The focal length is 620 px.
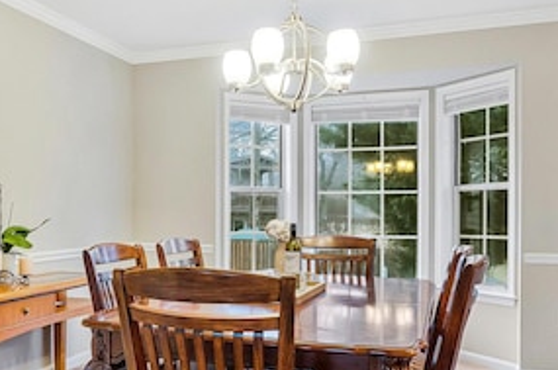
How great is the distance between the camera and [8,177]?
3609mm

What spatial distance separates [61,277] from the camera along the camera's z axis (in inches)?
143

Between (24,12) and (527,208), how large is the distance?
3511 millimetres

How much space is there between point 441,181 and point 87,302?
2.91m

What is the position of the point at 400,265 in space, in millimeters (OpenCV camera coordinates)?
(950, 658, 5206)

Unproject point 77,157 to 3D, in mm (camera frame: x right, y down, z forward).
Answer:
(-1453, -197, 4349)

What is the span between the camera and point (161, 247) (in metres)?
2.92

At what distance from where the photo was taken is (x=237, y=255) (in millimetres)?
5177

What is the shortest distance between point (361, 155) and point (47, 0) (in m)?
2.72

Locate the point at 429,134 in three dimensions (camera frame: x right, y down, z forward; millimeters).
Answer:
(1148, -385, 5175)

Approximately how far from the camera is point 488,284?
484 centimetres

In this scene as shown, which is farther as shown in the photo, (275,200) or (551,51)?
(275,200)

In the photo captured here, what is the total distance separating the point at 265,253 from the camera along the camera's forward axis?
5189 mm

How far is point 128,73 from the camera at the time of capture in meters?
5.13

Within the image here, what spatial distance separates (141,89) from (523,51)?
282 cm

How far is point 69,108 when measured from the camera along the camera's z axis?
168 inches

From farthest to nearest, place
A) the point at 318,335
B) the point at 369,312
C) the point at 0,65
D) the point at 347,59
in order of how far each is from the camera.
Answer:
the point at 0,65 → the point at 347,59 → the point at 369,312 → the point at 318,335

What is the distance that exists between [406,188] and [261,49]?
106 inches

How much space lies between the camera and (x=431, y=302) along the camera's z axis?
9.03ft

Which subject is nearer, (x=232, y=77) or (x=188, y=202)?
(x=232, y=77)

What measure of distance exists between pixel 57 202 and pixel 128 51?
5.14 feet

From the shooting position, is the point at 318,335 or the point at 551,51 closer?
the point at 318,335

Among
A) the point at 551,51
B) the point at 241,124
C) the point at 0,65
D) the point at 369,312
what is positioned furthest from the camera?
the point at 241,124
